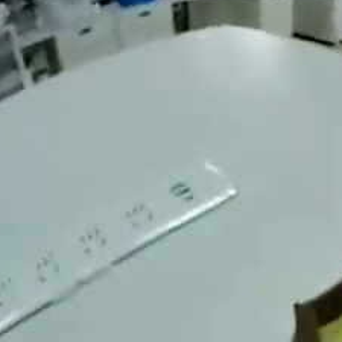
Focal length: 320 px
* **less depth (the white power strip near (82, 263) vs the white worktop near (212, 114)):** white power strip
* **more distant of the point at (216, 0) / the point at (138, 20):** point at (216, 0)
* **the point at (205, 94) z-depth (centimetres):** 43.3
* **the point at (262, 218) depth (from camera) (centimetres):** 23.1
